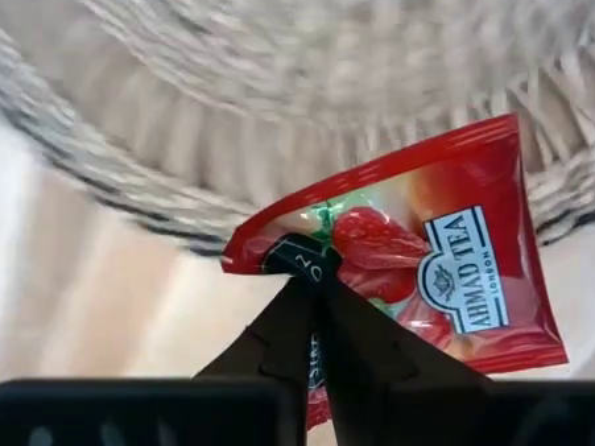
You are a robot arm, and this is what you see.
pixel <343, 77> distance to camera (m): 0.151
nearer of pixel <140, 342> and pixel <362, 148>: pixel <362, 148>
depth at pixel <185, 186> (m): 0.169
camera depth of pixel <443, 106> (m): 0.151
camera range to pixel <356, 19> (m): 0.145
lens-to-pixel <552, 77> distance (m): 0.146
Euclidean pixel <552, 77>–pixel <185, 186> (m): 0.136
